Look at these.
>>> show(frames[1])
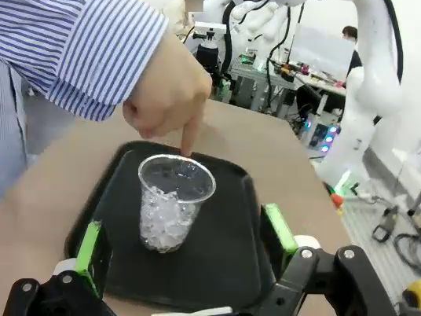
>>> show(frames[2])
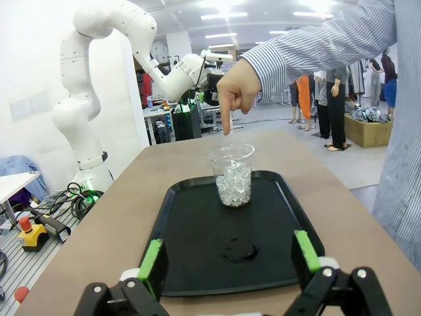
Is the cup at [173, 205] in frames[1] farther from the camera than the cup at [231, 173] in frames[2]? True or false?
false
